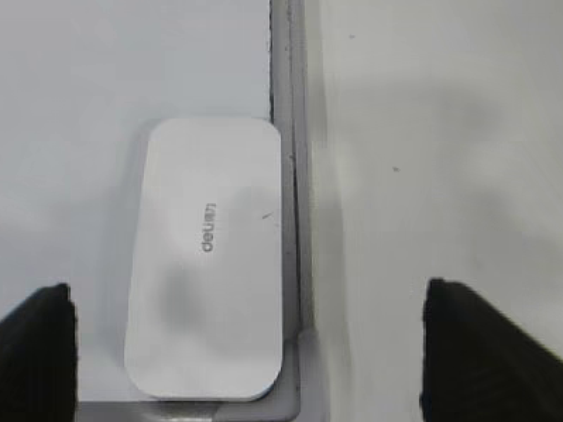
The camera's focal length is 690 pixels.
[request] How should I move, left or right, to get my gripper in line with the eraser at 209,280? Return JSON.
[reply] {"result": "left"}
